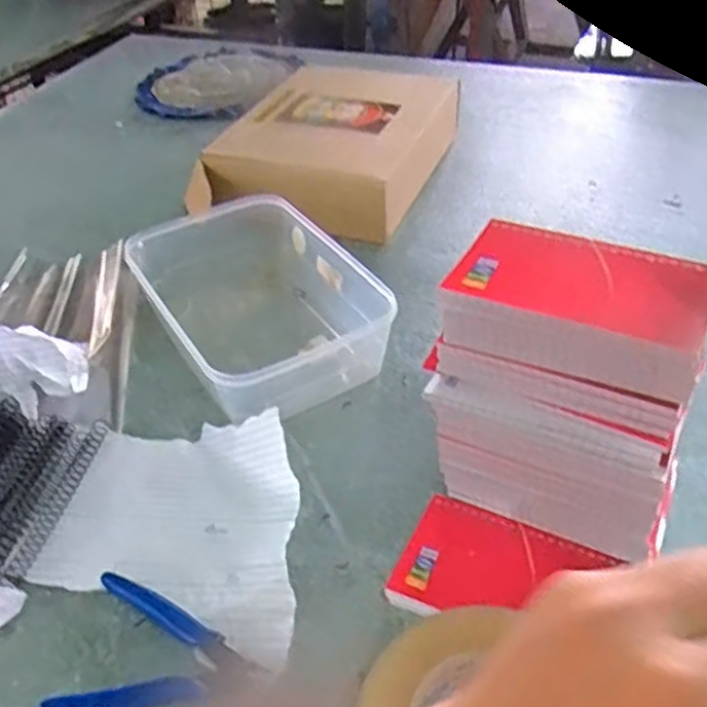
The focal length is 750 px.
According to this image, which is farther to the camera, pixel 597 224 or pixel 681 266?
pixel 597 224

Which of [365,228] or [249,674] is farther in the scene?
[365,228]

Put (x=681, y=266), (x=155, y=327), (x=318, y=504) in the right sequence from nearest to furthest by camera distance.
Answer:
(x=681, y=266) < (x=318, y=504) < (x=155, y=327)

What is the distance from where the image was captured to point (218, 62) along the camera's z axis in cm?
128.3

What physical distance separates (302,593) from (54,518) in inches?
7.31

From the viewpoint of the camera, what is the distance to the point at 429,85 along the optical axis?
940 mm

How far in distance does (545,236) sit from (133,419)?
14.22 inches

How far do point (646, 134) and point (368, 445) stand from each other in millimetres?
675

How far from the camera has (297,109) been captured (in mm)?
879

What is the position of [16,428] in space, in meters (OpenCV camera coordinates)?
(-0.253, 0.056, 0.565)

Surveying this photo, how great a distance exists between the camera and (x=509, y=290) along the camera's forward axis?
401mm

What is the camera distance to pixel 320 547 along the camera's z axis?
49.4 centimetres

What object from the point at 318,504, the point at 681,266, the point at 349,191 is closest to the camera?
the point at 681,266

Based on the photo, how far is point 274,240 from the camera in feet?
2.364

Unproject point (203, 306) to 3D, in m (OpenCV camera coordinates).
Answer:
(-0.141, -0.044, 0.707)

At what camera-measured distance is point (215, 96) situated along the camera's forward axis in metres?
1.170

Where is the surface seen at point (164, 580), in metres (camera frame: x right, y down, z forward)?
(-0.120, 0.144, 0.479)

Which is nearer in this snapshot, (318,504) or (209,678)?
(209,678)

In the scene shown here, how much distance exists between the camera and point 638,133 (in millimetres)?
1003

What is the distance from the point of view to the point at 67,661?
1.456 feet

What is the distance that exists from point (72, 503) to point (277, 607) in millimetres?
176

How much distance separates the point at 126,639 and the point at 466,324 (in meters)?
0.277

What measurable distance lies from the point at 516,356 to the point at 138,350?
0.367 m
